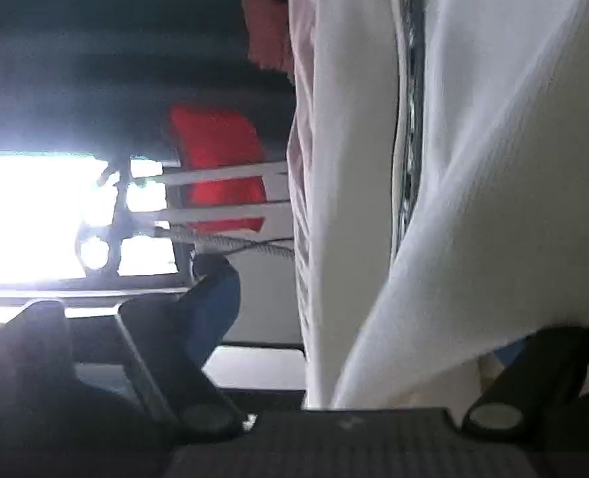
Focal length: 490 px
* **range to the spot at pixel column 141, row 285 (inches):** 73.3
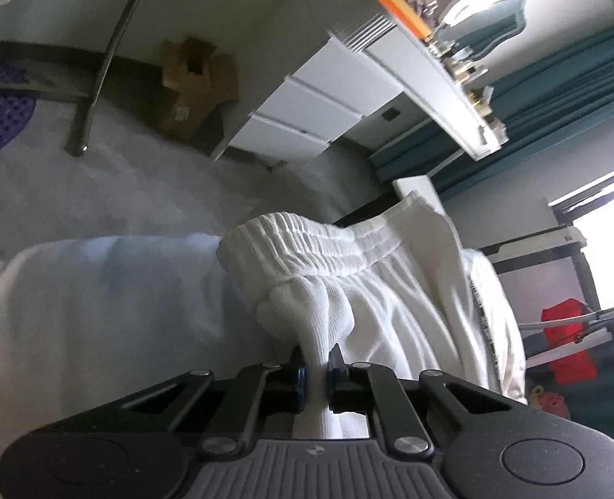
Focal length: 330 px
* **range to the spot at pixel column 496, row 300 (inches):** 23.9
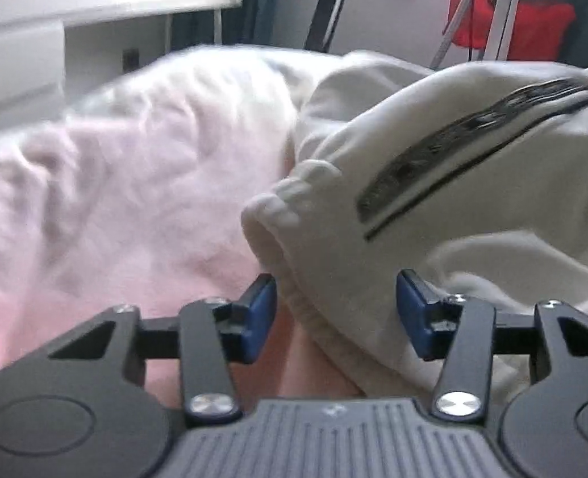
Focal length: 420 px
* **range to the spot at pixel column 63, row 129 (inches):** 11.9
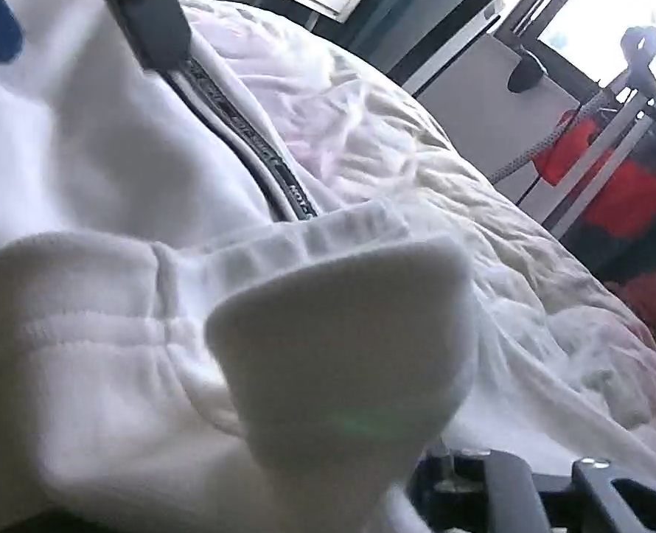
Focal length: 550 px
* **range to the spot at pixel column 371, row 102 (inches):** 20.7
